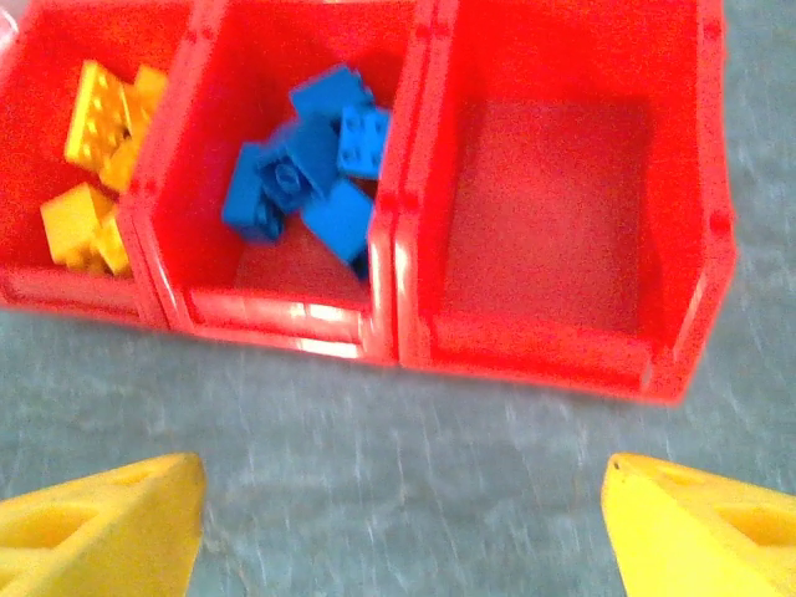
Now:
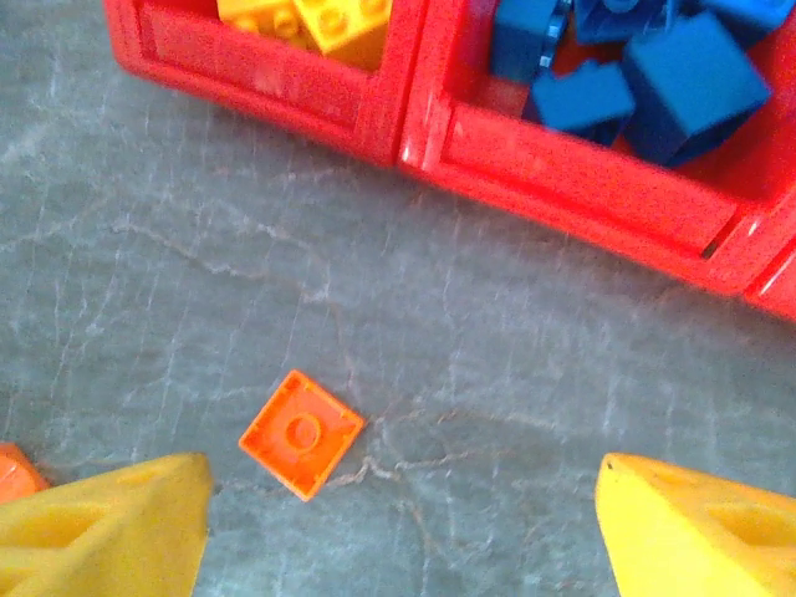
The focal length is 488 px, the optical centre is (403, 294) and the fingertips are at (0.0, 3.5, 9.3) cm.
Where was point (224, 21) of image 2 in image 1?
[57, 263]
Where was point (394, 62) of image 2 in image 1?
[139, 273]
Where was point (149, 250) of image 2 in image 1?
[42, 424]
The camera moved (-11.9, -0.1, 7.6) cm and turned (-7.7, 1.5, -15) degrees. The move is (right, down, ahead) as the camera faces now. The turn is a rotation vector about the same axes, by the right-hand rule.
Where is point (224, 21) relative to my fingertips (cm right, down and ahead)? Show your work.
Match in image 1: (57, 263)
Lens distortion: small
With the camera's turn undone = (57, 263) rotated by (7.7, -1.5, 15) degrees = (56, 100)
Disparity in x = 56 - 224 = -168 px
Pixels from centre = 56 - 403 = -347 px
Depth = (focal length × move right - pixels from centre × move ahead) / disparity = (488 × (-11.9) - (-347) × 7.6) / (-168) = (-5807.2 - (-2637.2)) / (-168) = -3170 / (-168) = 18.9 cm
Right of the camera = (x - centre x) × depth / focal length = (224 - 403) × 18.9 / 488 = -6.9 cm
Down from the camera = (y - centre y) × depth / focal length = (21 - 294) × 18.9 / 488 = -10.6 cm
Offset = (right, down, depth) - fingertips = (-6.9, -10.6, 18.9) - (0.0, 3.5, 9.3) = (-6.9, -14.1, 9.6) cm
Is that point where the fingertips would close? no
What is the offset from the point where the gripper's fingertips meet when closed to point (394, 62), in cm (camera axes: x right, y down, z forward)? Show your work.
Match in image 1: (139, 273)
Lens distortion: small
With the camera's turn undone = (139, 273) rotated by (7.7, -1.5, 15) degrees = (139, 134)
Disparity in x = 139 - 394 = -255 px
Pixels from centre = 139 - 403 = -264 px
Depth = (focal length × move right - pixels from centre × move ahead) / disparity = (488 × (-11.9) - (-264) × 7.6) / (-255) = (-5807.2 - (-2006.4)) / (-255) = -3800.8 / (-255) = 14.9 cm
Right of the camera = (x - centre x) × depth / focal length = (394 - 403) × 14.9 / 488 = -0.3 cm
Down from the camera = (y - centre y) × depth / focal length = (62 - 294) × 14.9 / 488 = -7.1 cm
Offset = (right, down, depth) - fingertips = (-0.3, -7.1, 14.9) - (0.0, 3.5, 9.3) = (-0.3, -10.6, 5.6) cm
Is that point where the fingertips would close? no
